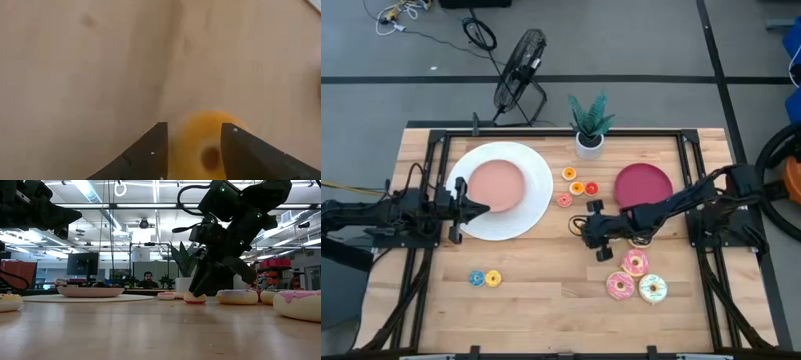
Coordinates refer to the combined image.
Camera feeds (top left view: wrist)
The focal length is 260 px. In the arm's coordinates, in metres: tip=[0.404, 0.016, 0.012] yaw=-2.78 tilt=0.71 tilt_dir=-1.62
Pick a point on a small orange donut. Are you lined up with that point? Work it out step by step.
Small orange donut: pixel (204, 163)
Going straight down, the gripper lands at: (193, 135)
Offset right in the image ≈ 0.005 m
Offset up in the image ≈ -0.013 m
Image right, in the arm's axes = (cos(yaw), sin(yaw)) = (cos(-2.78), sin(-2.78)) = (-0.935, -0.354)
Image up, in the arm's axes = (-sin(yaw), cos(yaw)) = (0.354, -0.935)
Move = offset right × image right + offset up × image up = 0.005 × (-0.935, -0.354) + (-0.013) × (0.354, -0.935) = (-0.009, 0.010) m
Target = tip + move = (0.404, 0.016) + (-0.009, 0.010) = (0.395, 0.026) m
Distance to move = √((-0.009)² + 0.010²) = 0.013 m
Lined up (within 0.02 m)? 0.013 < 0.02, so yes
